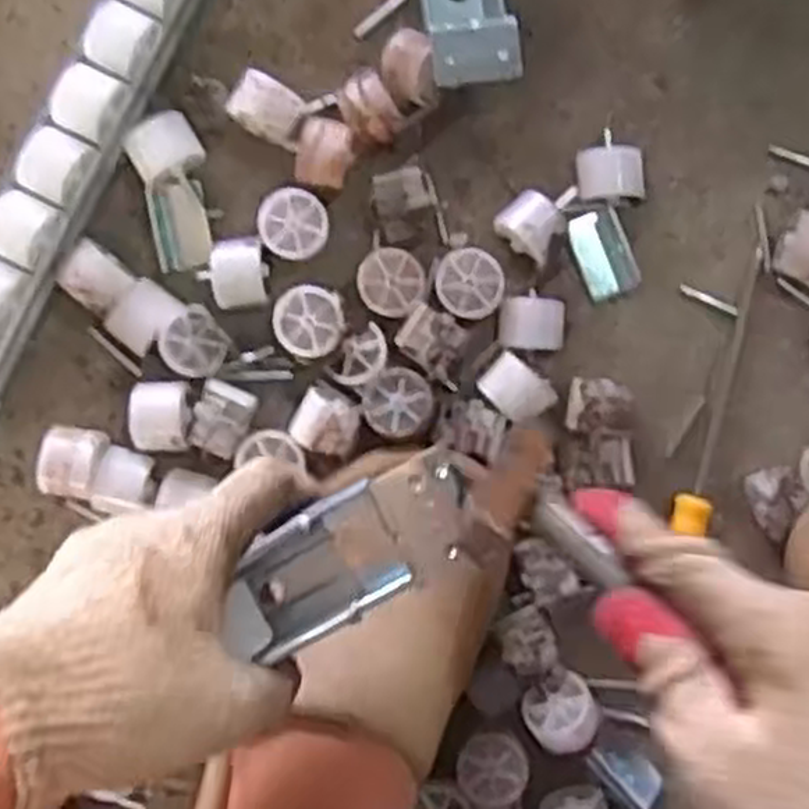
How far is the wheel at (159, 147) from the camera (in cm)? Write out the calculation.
Edges: (130, 164), (193, 129)
Physical size ≈ 3.7 cm
Apparent size = √((193 − 130)² + (164 − 129)²) = 72 px
Focal length ≈ 1070 px
Distance from the camera = focal length × physical size / apparent size = 1070 × 3.7 / 72 = 55.0 cm
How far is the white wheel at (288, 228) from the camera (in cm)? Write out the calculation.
Edges: (292, 186), (292, 261)
Physical size ≈ 3.9 cm
Apparent size = 261 − 186 = 75 px
Distance from the camera = focal length × physical size / apparent size = 1070 × 3.9 / 75 = 55.6 cm
